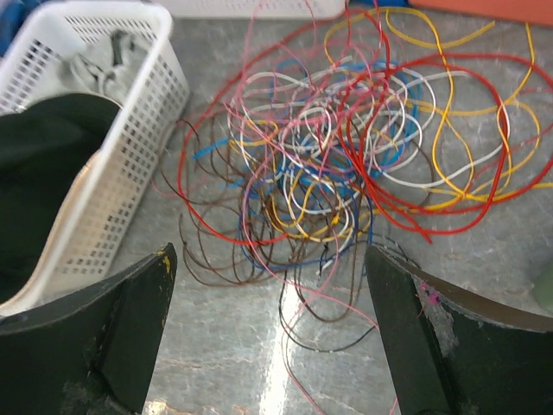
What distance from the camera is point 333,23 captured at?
0.397m

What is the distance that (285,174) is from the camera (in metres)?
0.351

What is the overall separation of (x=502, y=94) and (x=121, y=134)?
364 mm

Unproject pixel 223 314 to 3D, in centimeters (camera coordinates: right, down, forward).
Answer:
(-5.2, 10.8, 34.3)

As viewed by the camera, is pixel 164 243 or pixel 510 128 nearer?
pixel 510 128

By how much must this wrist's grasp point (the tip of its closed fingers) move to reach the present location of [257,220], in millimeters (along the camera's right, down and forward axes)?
(-16, -8, 207)

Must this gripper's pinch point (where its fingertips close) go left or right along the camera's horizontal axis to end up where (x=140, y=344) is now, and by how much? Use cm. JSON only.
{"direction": "left", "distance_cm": 4.2}

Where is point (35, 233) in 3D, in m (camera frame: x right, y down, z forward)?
(-0.223, 0.023, 0.312)

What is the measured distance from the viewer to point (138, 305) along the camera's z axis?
0.108m

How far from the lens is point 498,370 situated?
63 mm

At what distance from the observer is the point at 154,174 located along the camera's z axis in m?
0.427

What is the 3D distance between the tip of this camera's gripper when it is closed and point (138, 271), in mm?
57

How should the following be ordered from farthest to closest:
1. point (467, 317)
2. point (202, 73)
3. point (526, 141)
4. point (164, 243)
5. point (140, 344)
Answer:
point (202, 73) → point (164, 243) → point (526, 141) → point (140, 344) → point (467, 317)

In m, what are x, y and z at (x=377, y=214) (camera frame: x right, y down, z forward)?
(0.095, 0.006, 0.315)

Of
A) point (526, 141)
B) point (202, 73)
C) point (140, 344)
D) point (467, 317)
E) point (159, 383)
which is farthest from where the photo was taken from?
point (202, 73)

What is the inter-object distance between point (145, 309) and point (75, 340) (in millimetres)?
40

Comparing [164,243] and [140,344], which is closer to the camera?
[140,344]

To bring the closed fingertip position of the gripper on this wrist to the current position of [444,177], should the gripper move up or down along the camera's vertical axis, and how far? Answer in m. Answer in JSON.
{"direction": "up", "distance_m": 0.047}

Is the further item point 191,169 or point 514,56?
point 191,169

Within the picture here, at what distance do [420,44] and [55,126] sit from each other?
15.33 inches

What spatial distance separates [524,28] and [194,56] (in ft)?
1.249

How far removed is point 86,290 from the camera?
0.315ft

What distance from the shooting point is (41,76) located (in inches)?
18.06

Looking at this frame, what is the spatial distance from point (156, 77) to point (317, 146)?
0.613 ft

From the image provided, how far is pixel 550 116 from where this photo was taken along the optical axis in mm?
287

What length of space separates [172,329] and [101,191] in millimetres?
163

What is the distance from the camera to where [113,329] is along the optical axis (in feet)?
0.299
